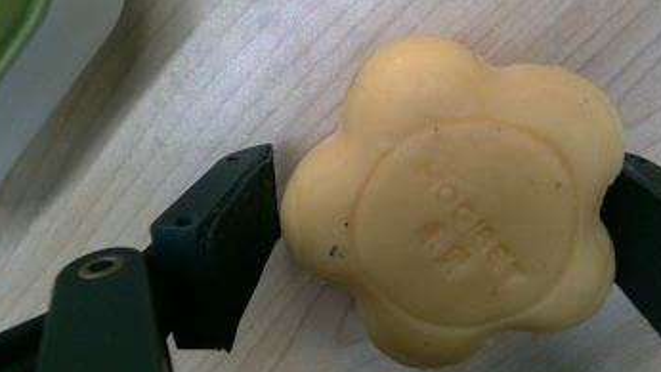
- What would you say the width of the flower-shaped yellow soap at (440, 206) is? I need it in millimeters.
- 57 millimeters
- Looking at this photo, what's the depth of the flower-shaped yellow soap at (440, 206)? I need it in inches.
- 2.6 inches
